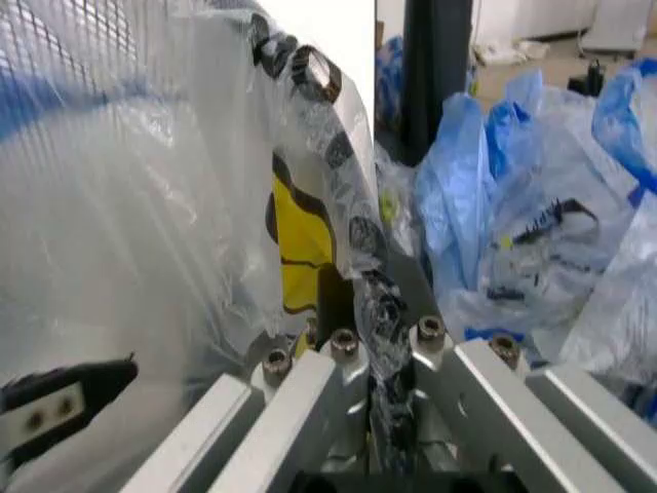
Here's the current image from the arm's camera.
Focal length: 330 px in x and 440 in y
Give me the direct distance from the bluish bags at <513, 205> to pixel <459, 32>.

approximately 0.544 m

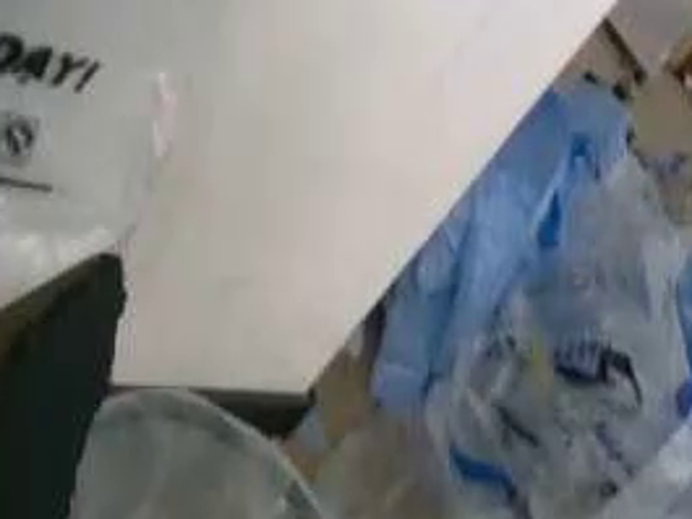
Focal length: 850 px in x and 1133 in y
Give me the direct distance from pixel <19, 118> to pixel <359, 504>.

approximately 0.499 m

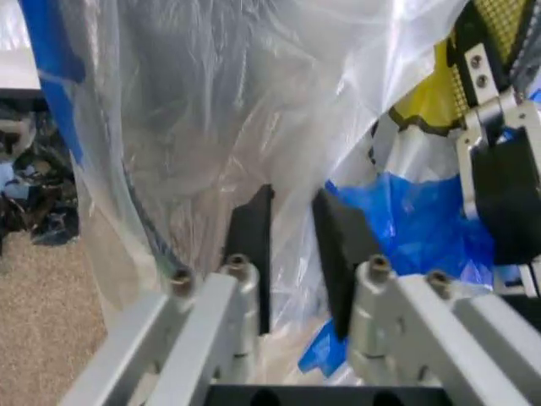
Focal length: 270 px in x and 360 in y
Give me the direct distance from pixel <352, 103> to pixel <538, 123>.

approximately 0.088 m

